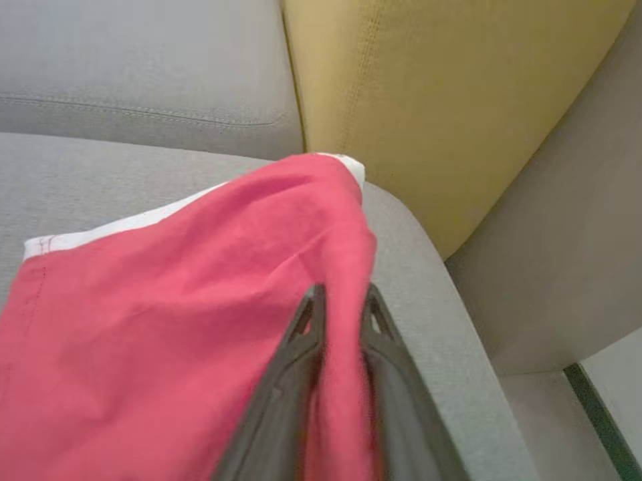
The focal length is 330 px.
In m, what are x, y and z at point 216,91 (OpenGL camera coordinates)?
(-0.142, 0.202, -0.470)

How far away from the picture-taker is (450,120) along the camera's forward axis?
391mm

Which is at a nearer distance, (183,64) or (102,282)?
(102,282)

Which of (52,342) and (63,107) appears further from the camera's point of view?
(63,107)

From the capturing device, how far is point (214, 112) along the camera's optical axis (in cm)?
44.1

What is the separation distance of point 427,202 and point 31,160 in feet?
1.425

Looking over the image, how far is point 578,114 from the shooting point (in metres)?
0.421

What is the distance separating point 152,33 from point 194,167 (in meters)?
0.364

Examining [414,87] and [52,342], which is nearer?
[52,342]

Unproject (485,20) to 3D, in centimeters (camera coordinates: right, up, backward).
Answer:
(15.9, 21.3, -32.1)

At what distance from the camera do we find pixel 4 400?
0.452 feet

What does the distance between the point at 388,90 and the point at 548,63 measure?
175 millimetres

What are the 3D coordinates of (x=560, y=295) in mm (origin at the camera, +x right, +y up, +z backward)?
(334, -76, -433)

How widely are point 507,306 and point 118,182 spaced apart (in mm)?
549

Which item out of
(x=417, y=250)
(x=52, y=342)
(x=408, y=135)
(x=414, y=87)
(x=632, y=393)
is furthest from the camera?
(x=632, y=393)

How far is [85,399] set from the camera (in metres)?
0.136

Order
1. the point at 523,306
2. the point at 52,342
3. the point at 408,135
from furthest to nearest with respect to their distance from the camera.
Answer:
the point at 523,306 → the point at 408,135 → the point at 52,342

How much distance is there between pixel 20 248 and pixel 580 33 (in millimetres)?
520

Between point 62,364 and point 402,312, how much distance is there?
202 millimetres

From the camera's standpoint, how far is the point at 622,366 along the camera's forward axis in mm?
592

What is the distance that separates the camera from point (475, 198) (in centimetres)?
48.3

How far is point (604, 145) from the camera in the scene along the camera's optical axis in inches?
15.38

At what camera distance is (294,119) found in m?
0.506
